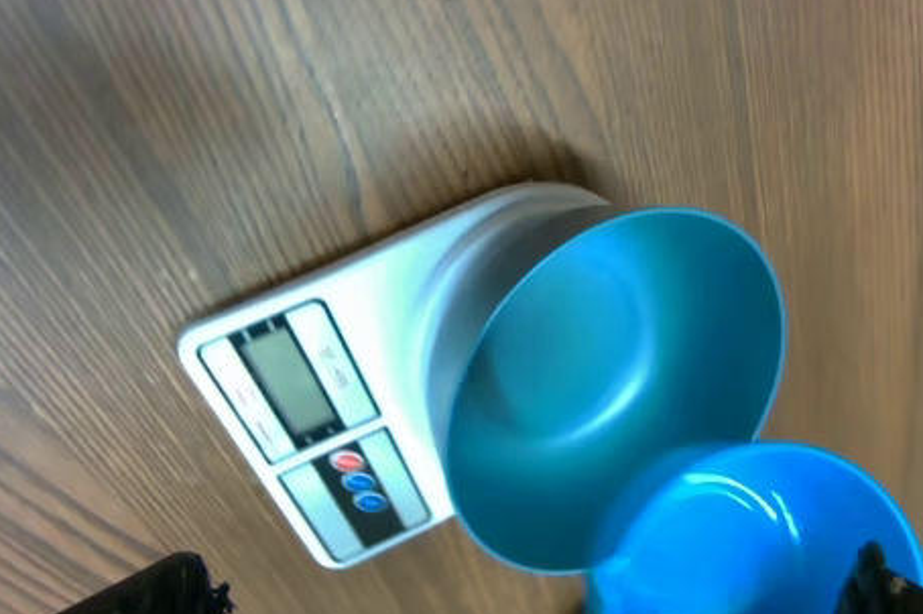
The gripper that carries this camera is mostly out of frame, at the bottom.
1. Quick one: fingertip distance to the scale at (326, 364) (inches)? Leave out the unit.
8.5
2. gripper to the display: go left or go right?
left
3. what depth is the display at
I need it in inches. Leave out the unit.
10.9
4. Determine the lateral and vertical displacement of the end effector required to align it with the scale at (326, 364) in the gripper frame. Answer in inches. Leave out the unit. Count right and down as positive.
-3.6, 2.2
